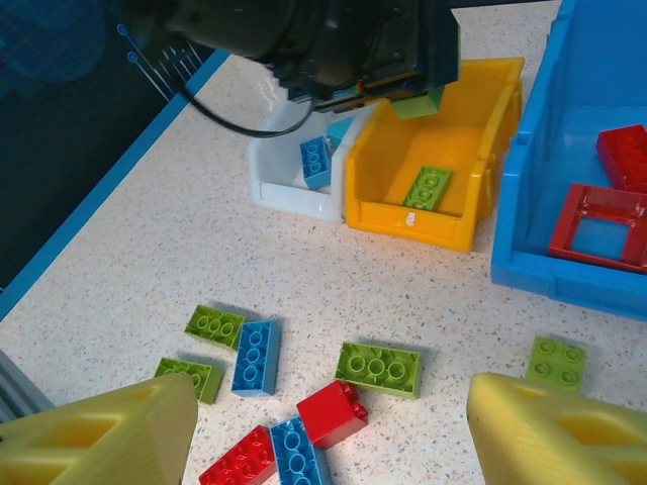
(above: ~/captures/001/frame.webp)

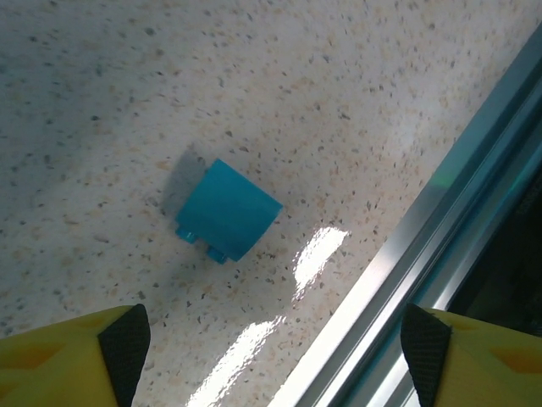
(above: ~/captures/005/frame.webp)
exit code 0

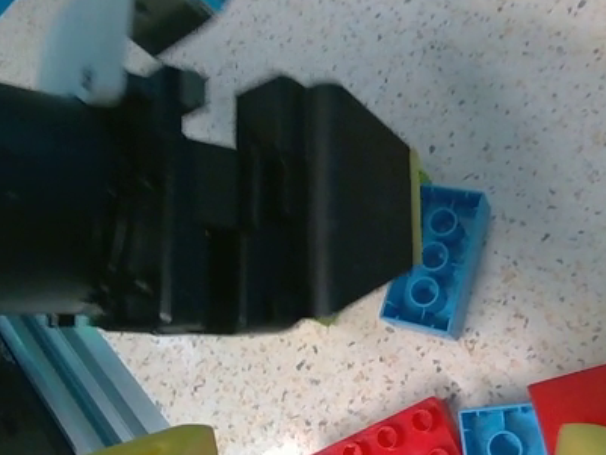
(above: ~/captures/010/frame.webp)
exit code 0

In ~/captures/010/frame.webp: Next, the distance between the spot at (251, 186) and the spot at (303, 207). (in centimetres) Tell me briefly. Just about 1.4 cm.
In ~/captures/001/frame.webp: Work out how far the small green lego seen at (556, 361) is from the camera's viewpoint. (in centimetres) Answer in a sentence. It's roughly 26.5 cm from the lens.
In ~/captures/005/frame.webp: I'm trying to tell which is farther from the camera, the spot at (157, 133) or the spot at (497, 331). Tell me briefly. The spot at (157, 133).
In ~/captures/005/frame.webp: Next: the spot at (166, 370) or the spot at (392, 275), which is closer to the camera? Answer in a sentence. The spot at (166, 370) sits closer.
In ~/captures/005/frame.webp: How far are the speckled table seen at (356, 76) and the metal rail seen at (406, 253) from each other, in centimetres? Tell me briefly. ~9.6 cm
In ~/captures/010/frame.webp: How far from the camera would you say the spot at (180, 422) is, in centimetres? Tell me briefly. 30.5 cm or so.
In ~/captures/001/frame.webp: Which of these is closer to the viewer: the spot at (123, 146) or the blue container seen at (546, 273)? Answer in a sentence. The blue container seen at (546, 273) is in front.
